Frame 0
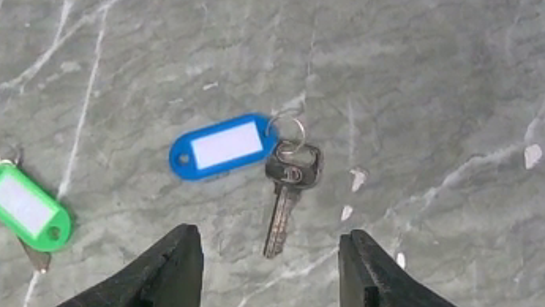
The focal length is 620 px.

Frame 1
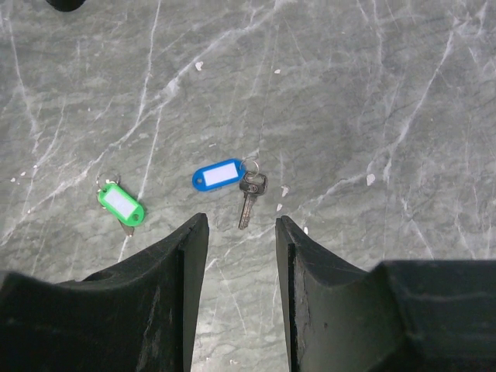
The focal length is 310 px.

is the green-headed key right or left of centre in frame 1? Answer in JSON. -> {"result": "left"}
